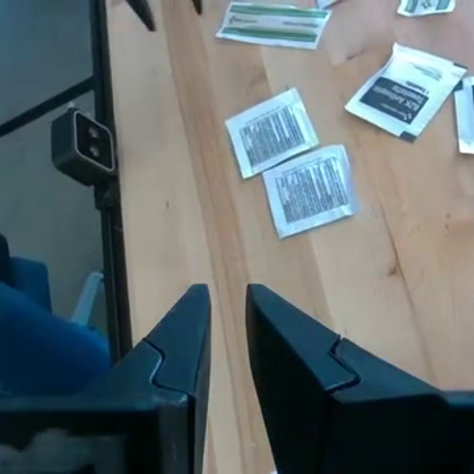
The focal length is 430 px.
[request] Suppose you stand behind the camera facing the same way. Which shoulder, left or right, is the square packet @ column 398, row 100 farther from?
[reply] left
[request] Which half, top or bottom, does the square packet @ column 398, row 100 occupy after the frame is given a three-quarter turn anticlockwise?
[reply] bottom
